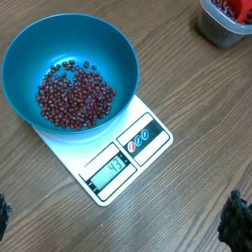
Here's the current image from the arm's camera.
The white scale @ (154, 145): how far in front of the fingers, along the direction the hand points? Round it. 0.23 m.
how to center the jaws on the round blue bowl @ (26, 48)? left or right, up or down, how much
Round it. 0.12 m to the left, 0.03 m up.
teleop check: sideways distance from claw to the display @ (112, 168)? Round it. 0.01 m to the left.
